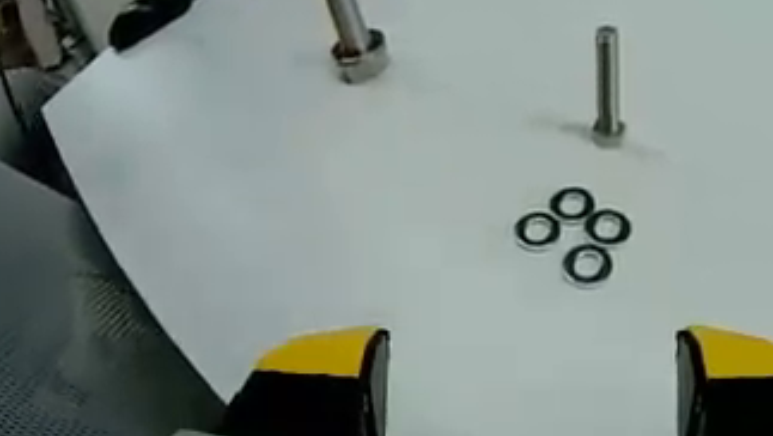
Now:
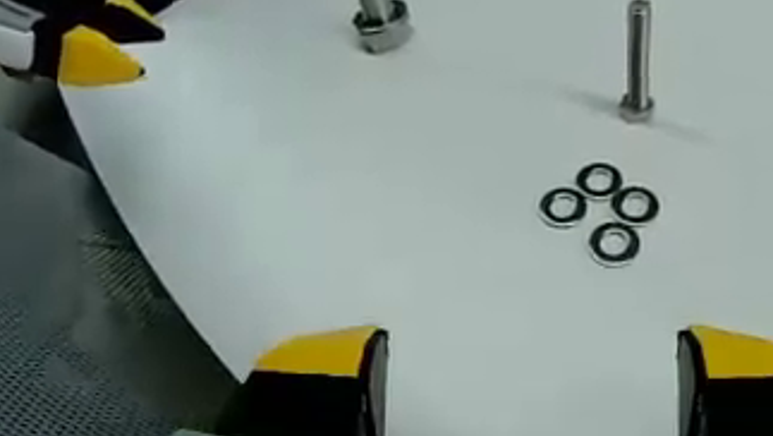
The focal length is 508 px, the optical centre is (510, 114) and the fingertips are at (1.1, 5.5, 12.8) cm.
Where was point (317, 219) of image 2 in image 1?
[299, 244]
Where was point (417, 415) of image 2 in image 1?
[413, 433]
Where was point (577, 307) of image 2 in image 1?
[558, 328]
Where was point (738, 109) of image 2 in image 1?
[708, 128]
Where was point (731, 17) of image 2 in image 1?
[701, 38]
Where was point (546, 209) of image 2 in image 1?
[521, 233]
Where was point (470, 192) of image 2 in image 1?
[447, 218]
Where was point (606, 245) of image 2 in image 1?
[580, 267]
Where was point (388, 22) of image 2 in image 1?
[366, 53]
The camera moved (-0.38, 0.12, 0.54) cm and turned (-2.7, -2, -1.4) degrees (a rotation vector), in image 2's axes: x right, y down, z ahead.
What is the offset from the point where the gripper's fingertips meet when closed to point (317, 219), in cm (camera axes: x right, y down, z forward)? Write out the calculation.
Same point in image 1: (299, 244)
Lens distortion: too large to triangulate
Depth ~ 21.8 cm
Right of the camera ~ -8.9 cm
Down from the camera ~ 4.8 cm
Offset = (right, down, depth) - fingertips = (-8.9, 4.8, 21.8) - (1.1, 5.5, 12.8) = (-10.0, -0.7, 9.0) cm
Between the fingers? no
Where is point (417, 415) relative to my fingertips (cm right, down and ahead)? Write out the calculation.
Same point in image 1: (413, 433)
Lens distortion: too large to triangulate
Depth ~ 14.8 cm
Right of the camera ~ -3.2 cm
Down from the camera ~ 10.2 cm
Offset = (right, down, depth) - fingertips = (-3.2, 10.2, 14.8) - (1.1, 5.5, 12.8) = (-4.3, 4.7, 2.0) cm
Between the fingers? no
